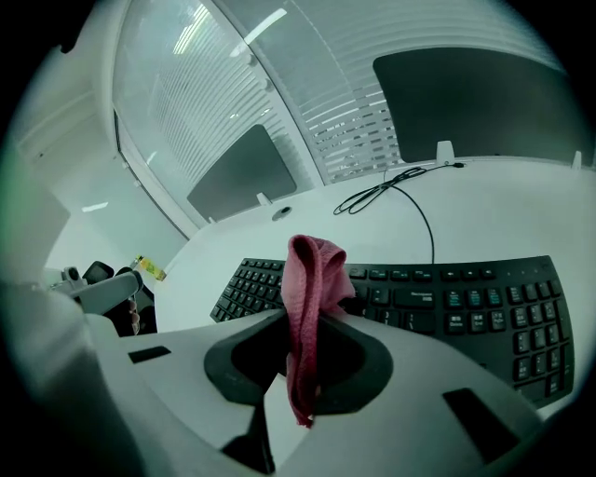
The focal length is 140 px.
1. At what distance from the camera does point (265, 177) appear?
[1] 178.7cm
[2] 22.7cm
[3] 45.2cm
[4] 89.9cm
[3] 45.2cm
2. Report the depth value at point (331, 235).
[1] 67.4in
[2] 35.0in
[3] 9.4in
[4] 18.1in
[3] 9.4in
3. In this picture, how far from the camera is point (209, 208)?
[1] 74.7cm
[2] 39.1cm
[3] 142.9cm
[1] 74.7cm
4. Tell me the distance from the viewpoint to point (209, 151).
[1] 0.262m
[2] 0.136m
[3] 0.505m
[3] 0.505m
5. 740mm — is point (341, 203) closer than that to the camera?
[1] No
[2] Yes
[2] Yes
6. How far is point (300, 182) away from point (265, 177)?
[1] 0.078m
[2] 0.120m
[2] 0.120m
